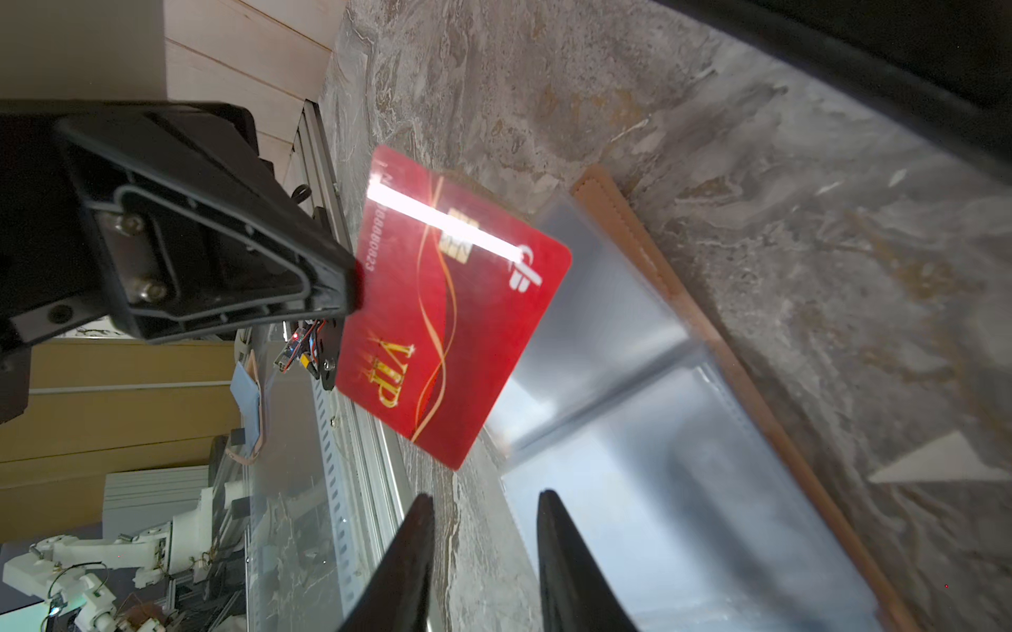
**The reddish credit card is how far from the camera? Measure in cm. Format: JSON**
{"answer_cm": 9.1}

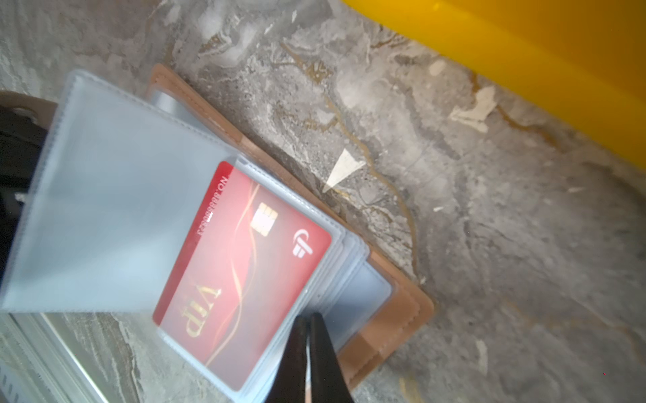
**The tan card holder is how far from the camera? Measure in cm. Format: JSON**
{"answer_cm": 9.0}

